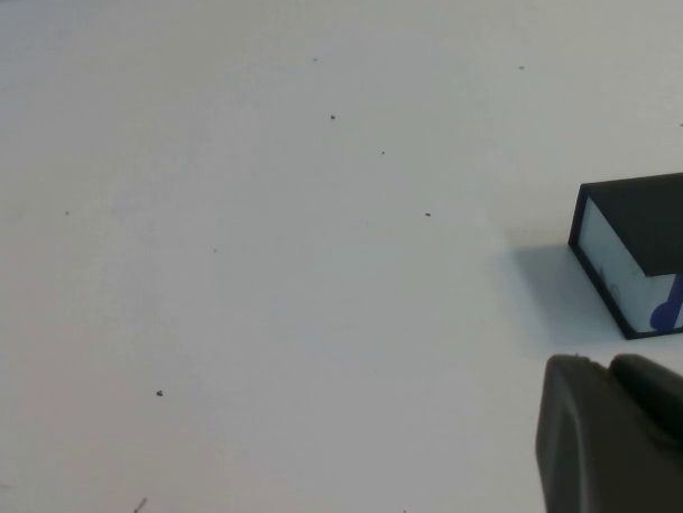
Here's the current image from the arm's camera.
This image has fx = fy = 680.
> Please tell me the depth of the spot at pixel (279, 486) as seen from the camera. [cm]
~24.5 cm
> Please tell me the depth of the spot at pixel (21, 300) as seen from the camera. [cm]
~33.2 cm
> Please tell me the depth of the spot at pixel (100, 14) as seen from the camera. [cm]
~61.2 cm
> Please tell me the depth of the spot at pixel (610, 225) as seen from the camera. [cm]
~28.7 cm
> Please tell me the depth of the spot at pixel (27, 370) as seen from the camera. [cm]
~29.6 cm
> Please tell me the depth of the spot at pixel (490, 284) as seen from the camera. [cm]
~31.5 cm
